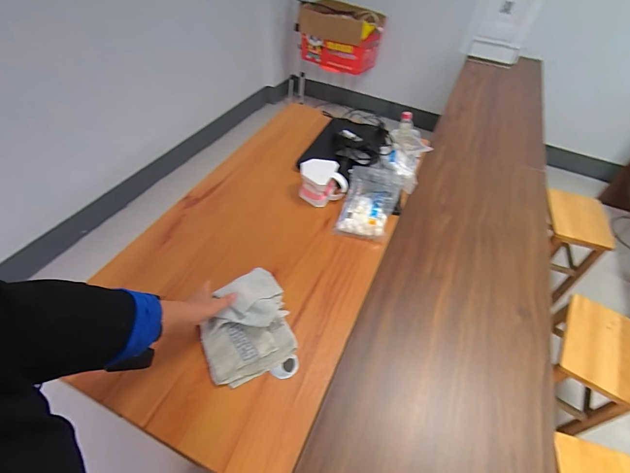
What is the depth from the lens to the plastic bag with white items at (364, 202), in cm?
95.6
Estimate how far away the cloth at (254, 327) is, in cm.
69.3
